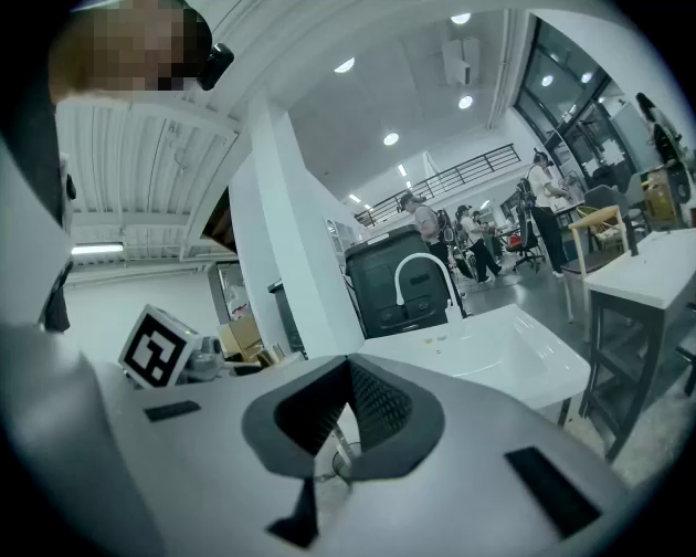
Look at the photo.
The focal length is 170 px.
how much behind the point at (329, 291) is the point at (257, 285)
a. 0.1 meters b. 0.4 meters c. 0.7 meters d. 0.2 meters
c
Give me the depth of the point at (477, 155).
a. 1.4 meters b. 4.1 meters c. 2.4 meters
b
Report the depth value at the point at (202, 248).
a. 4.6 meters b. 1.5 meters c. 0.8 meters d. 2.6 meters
d
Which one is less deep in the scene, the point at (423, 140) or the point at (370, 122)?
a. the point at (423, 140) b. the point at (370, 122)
b
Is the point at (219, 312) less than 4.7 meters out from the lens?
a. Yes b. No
a
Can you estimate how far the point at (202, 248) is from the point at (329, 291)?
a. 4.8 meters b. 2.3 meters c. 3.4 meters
c
